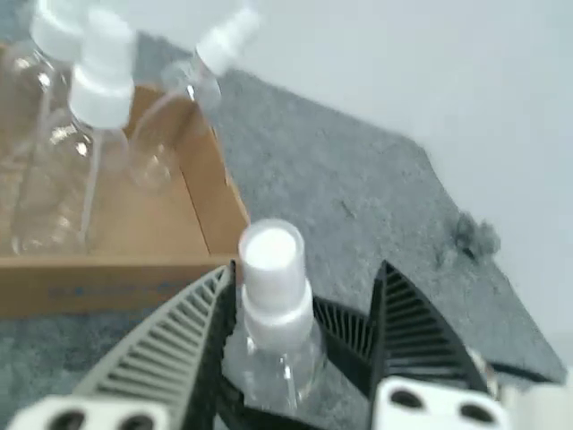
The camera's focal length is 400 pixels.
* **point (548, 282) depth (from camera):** 618 millimetres
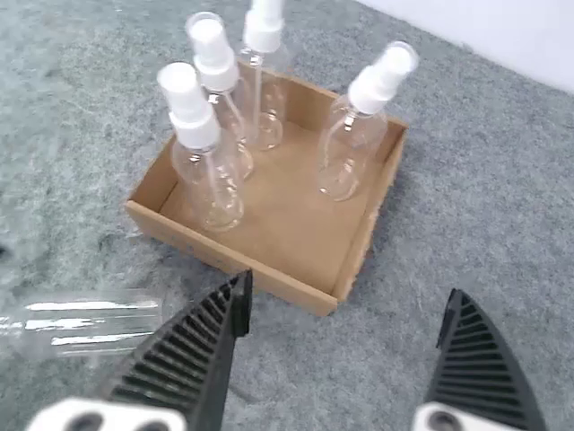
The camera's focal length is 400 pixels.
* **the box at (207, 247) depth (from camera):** 260 millimetres
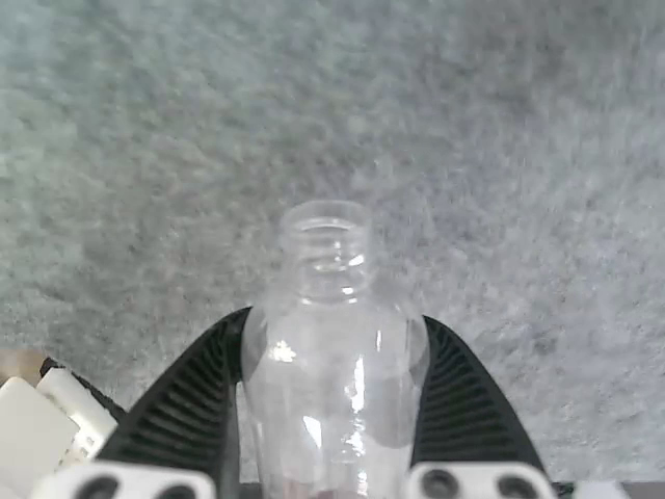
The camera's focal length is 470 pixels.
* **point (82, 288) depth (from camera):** 225 millimetres
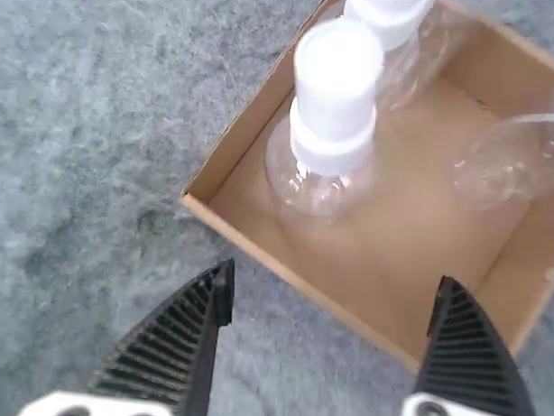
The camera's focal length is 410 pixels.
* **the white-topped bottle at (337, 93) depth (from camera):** 81 millimetres
